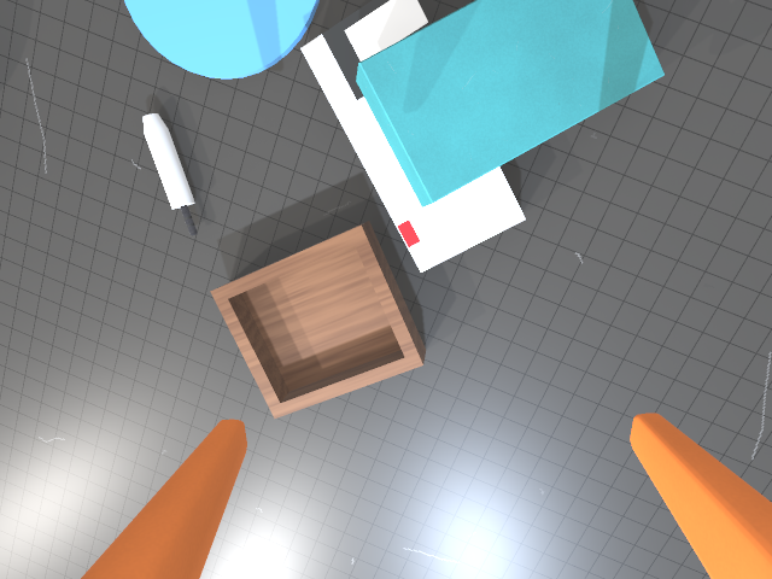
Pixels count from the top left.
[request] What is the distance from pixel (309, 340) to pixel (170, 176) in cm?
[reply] 9.6
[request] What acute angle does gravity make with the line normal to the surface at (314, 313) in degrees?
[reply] 0
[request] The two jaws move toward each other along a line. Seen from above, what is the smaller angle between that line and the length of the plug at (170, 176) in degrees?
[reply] 75
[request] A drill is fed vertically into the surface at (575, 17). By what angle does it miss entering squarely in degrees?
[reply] 16
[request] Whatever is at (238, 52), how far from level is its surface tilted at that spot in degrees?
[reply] 0
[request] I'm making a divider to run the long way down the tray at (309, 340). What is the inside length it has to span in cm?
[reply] 6.3
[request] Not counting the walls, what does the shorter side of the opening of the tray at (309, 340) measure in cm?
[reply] 5.4
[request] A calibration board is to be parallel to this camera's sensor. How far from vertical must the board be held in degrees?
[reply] 75
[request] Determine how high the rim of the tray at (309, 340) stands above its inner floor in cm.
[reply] 1.3
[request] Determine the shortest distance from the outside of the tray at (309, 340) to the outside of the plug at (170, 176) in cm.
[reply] 2.6
